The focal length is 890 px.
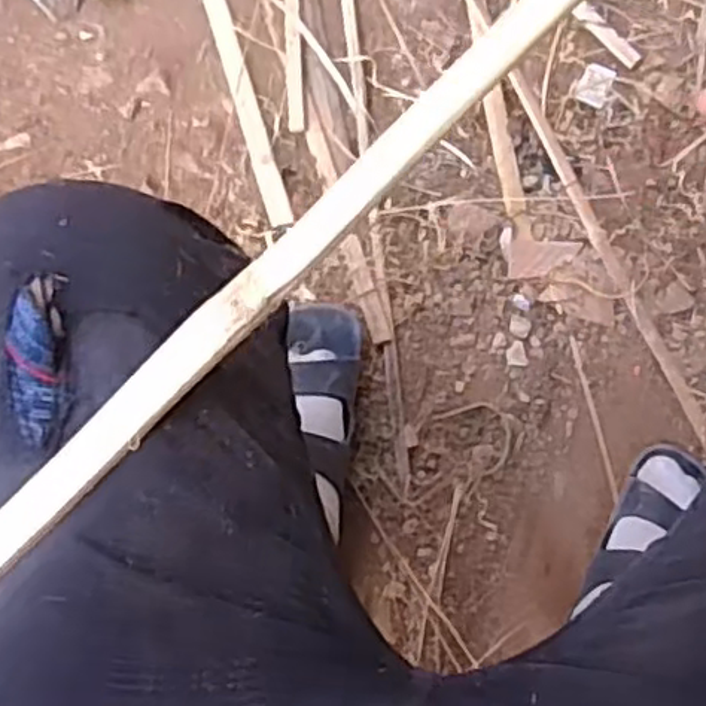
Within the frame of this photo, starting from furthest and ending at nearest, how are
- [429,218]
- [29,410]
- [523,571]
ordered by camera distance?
[429,218], [523,571], [29,410]

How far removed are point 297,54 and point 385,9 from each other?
11.1cm

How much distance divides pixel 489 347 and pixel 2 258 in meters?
0.498

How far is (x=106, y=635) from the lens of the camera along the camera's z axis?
411 mm

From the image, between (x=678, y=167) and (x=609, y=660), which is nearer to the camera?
(x=609, y=660)

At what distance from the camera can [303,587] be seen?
0.450 m

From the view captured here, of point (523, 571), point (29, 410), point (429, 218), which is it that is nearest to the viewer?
point (29, 410)

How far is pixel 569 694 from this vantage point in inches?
16.22

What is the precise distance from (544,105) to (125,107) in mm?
421

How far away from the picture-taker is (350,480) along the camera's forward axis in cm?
82.1

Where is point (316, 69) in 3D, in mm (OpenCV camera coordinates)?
(-32, -286, 914)

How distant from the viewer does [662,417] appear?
2.645 feet

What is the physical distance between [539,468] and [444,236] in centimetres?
24.1

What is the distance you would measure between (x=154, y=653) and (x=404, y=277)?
501mm

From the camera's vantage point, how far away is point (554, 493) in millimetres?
801

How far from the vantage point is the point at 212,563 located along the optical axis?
427 mm

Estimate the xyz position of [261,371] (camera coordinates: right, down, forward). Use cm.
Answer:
(-4.3, 0.9, 45.8)

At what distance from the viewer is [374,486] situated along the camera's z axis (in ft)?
2.670

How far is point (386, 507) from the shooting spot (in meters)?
0.809

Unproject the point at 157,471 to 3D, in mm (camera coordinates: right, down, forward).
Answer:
(-83, 52, 415)

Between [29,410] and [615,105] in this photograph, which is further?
[615,105]

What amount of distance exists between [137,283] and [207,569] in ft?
0.436

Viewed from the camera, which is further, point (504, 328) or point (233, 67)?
point (233, 67)
